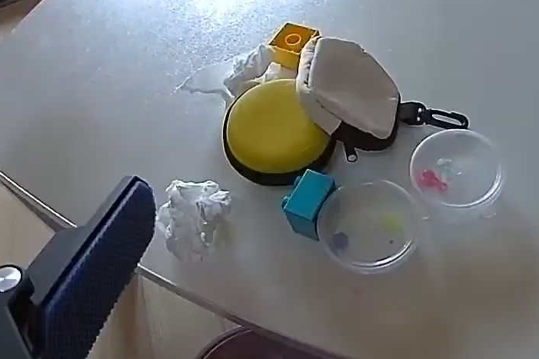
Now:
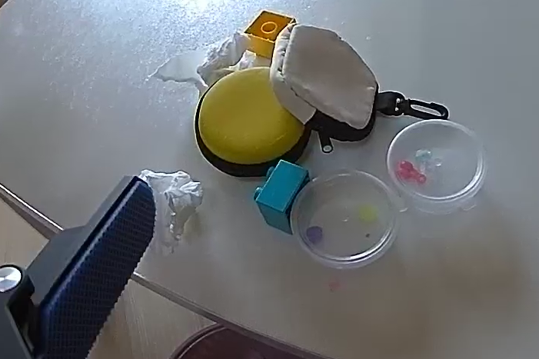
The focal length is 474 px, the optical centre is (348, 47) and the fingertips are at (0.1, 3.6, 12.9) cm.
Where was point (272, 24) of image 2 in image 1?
[296, 36]
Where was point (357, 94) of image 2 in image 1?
[380, 104]
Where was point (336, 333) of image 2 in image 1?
[361, 336]
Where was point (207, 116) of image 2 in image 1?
[235, 127]
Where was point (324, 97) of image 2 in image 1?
[349, 108]
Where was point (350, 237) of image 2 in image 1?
[374, 243]
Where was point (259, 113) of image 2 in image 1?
[286, 124]
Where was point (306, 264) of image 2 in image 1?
[331, 270]
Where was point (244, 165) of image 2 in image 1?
[271, 174]
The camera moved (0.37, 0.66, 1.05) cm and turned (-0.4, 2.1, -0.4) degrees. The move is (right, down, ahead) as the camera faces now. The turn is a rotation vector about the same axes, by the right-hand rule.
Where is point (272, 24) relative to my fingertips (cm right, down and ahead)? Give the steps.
Same point in image 1: (296, 36)
Lens distortion: small
Without the rotation = (296, 36) rotated by (0.4, -2.1, 0.4) degrees = (278, 32)
Shift in y = 32 - 24 = 8 px, too small to triangulate
Estimated depth ~ 37.5 cm
Right of the camera = (x - centre x) * depth / focal length = (272 - 348) * 37.5 / 474 = -6.0 cm
Down from the camera = (y - centre y) * depth / focal length = (24 - 47) * 37.5 / 474 = -1.8 cm
From the fingertips = (right, down, depth) - fingertips = (-6.0, -1.8, 37.5) - (0.1, 3.6, 12.9) = (-6.1, -5.4, 24.6) cm
Between the fingers? no
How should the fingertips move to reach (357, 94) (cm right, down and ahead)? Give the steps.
Same point in image 1: (380, 104)
Lens distortion: small
Without the rotation = (380, 104) rotated by (0.4, -2.1, 0.4) degrees = (362, 101)
Shift in y = 101 - 94 = 7 px, too small to triangulate
Estimated depth ~ 31.8 cm
Right of the camera = (x - centre x) * depth / focal length = (357 - 348) * 31.8 / 474 = 0.6 cm
Down from the camera = (y - centre y) * depth / focal length = (94 - 47) * 31.8 / 474 = 3.2 cm
From the fingertips = (right, down, depth) - fingertips = (0.6, 3.2, 31.8) - (0.1, 3.6, 12.9) = (0.5, -0.4, 18.9) cm
Between the fingers? no
